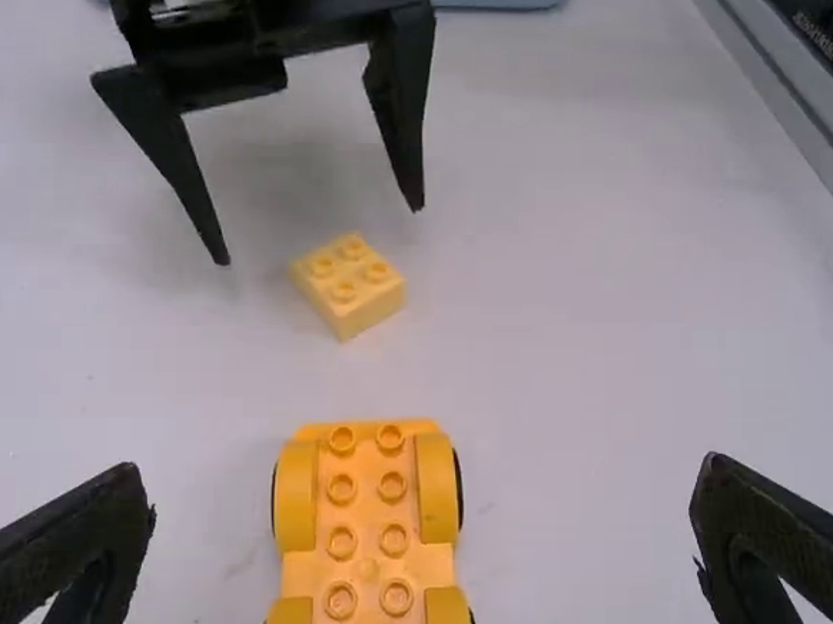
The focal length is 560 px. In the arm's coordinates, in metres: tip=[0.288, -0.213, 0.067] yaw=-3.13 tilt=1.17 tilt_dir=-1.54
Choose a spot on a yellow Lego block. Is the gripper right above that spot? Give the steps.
Yellow Lego block: pixel (352, 286)
Spot straight below the gripper: (430, 596)
Offset right in the image ≈ -0.031 m
Offset up in the image ≈ 0.115 m
Image right, in the arm's axes = (cos(yaw), sin(yaw)) = (cos(-3.13), sin(-3.13)) = (-1.000, -0.012)
Image up, in the arm's axes = (-sin(yaw), cos(yaw)) = (0.012, -1.000)
Move = offset right × image right + offset up × image up = -0.031 × (-1.000, -0.012) + 0.115 × (0.012, -1.000) = (0.032, -0.115) m
Target = tip + move = (0.288, -0.213) + (0.032, -0.115) = (0.320, -0.328) m
Length of the move = √(0.032² + (-0.115)²) = 0.119 m
Lined up (within 0.02 m)? 0.119 ≥ 0.02, so no
